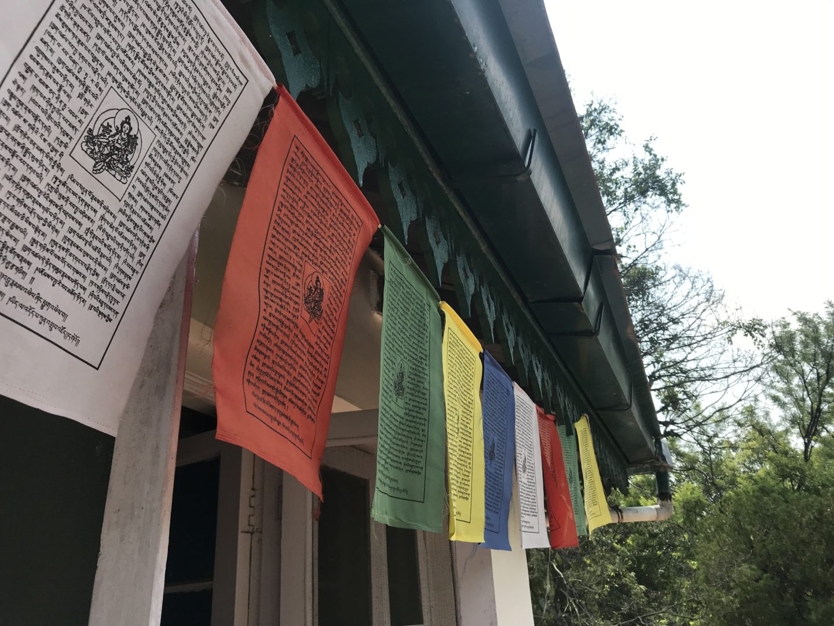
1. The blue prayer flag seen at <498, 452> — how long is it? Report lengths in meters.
0.313 meters.
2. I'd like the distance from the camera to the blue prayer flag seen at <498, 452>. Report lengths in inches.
56.3 inches.
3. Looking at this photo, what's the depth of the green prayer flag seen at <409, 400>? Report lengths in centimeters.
107.6 centimeters.
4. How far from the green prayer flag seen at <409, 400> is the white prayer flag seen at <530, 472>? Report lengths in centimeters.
60.5 centimeters.
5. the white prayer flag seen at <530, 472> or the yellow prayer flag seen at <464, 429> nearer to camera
The yellow prayer flag.
